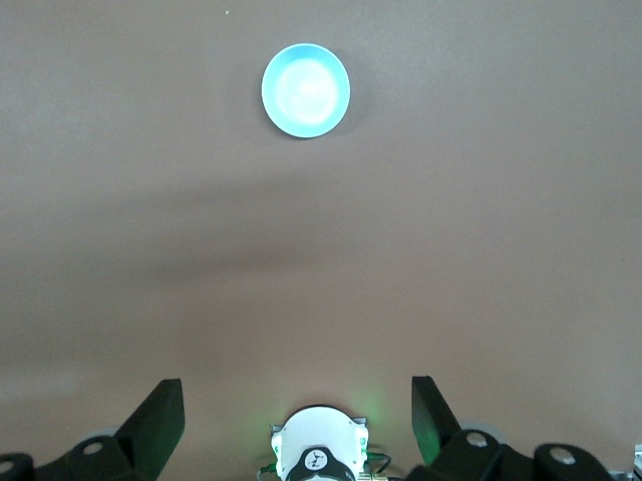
The blue bowl seen at (306, 89) appears at a camera distance of 55.5 cm.
Point (5, 232) and the blue bowl seen at (306, 89) sit about 53.0 cm from each other.
In this image, point (543, 419) is behind point (578, 20) by roughly 22.0 cm.
The depth of point (5, 232) is 61.6 cm.
From where the picture was taken, point (545, 417) is about 75.3 cm away.
In camera coordinates, point (604, 317) has a depth of 68.5 cm.
A string stretched from point (545, 417) to point (604, 317) would measure 23.1 cm.
